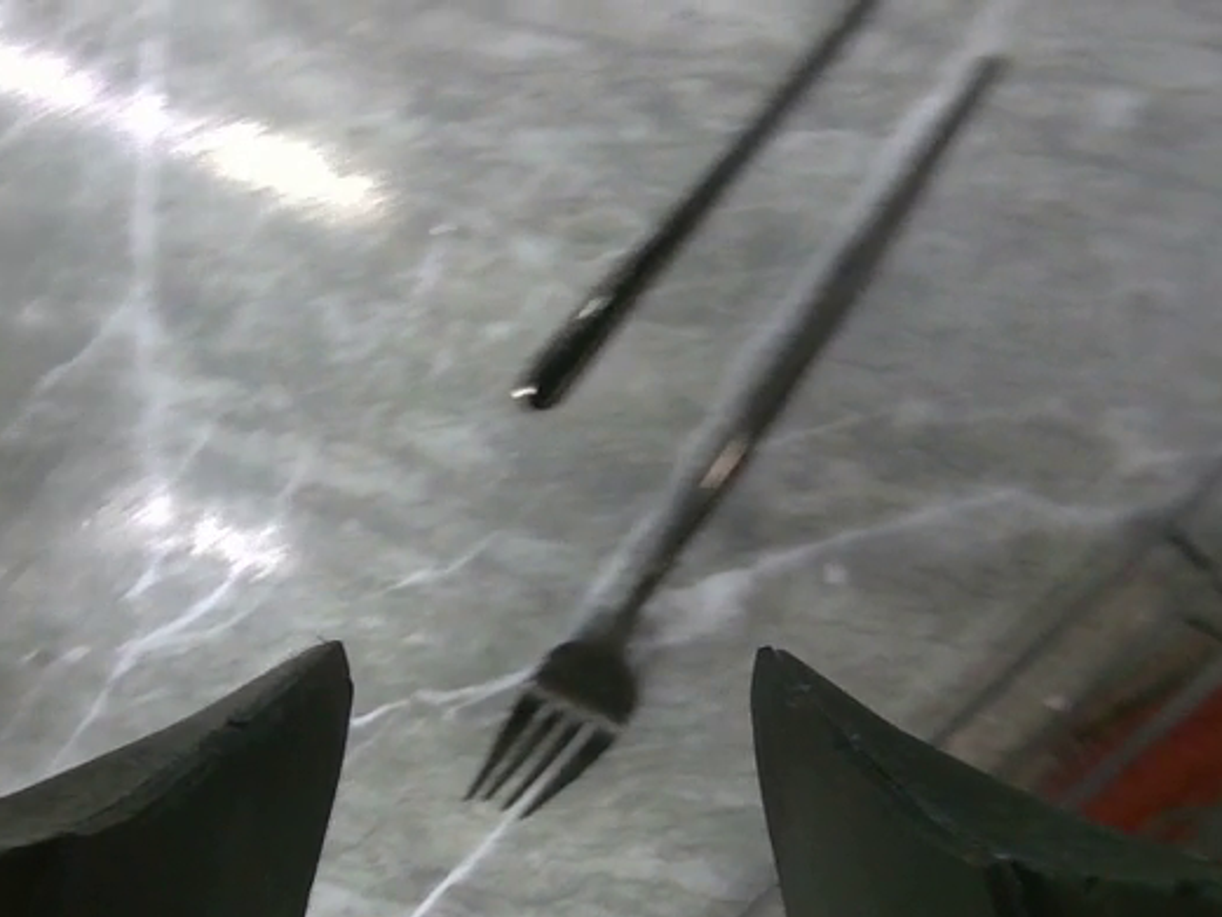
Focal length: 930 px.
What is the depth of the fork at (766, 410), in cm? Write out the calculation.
Actual span ≈ 22.0 cm
Opposite edges: (508, 808), (1001, 51)
Span in the image = √((1001 − 508)² + (808 − 51)²) = 903 px
Distance = focal length × actual span / span in the image = 930 × 22.0 / 903 = 22.7 cm
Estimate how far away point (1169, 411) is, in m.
0.23
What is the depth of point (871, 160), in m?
0.21
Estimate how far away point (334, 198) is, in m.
0.20
